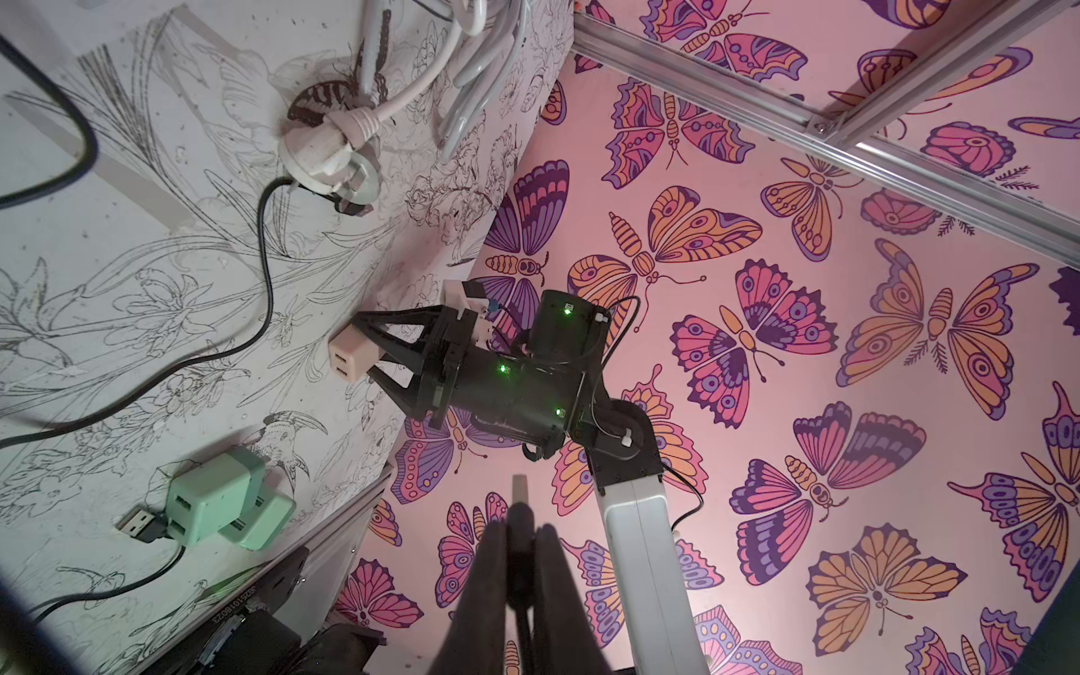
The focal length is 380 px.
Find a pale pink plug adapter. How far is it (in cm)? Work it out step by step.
Pixel: (354, 352)
Endpoints: (334, 337), (367, 370)
Apparent size = sqrt((367 - 334)**2 + (370 - 337)**2) = 47 px
Physical size ~ 3.8 cm
Depth = focal length * physical size / apparent size = 380 * 3.8 / 47 = 30.7 cm
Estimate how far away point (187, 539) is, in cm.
23.6
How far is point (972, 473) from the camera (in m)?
0.539
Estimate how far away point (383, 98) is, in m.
0.257
